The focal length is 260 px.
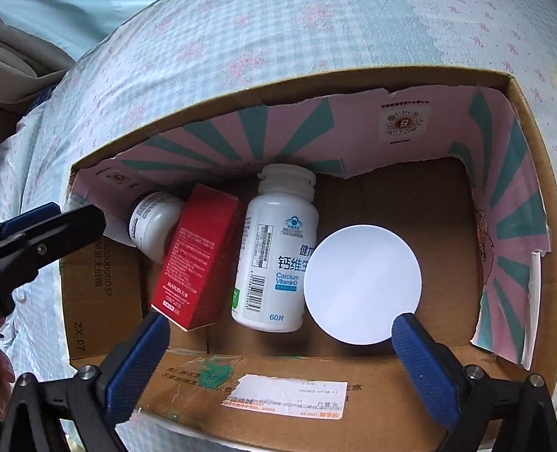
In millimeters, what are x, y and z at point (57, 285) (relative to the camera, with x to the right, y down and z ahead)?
(-386, 96, 326)

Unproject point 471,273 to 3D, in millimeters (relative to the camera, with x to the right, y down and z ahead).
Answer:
(135, 31, 145)

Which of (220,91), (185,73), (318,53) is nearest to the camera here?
(318,53)

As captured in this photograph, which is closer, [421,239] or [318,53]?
[421,239]

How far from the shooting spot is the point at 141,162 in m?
0.170

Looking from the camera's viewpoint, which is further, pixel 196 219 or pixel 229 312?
pixel 229 312

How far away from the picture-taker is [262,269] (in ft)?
0.505

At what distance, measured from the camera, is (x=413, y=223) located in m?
0.166

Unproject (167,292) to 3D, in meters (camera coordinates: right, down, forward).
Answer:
(-0.084, 0.049, 0.180)

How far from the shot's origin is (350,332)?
0.135 metres

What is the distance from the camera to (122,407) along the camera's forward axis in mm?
61

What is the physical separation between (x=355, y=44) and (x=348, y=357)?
26.9 cm

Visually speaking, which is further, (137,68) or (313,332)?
(137,68)

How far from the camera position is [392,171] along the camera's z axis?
0.573ft

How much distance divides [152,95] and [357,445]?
15.81 inches

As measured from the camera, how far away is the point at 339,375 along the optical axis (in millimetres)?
136

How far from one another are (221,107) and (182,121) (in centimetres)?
2.6

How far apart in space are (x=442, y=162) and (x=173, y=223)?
8.12 inches

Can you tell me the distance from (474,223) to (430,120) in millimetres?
84

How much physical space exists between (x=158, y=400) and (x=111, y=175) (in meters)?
0.175

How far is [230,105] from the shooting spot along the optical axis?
122 millimetres

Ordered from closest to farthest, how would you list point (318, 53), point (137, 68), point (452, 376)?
point (452, 376)
point (318, 53)
point (137, 68)

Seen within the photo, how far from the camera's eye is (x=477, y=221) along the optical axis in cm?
14.2
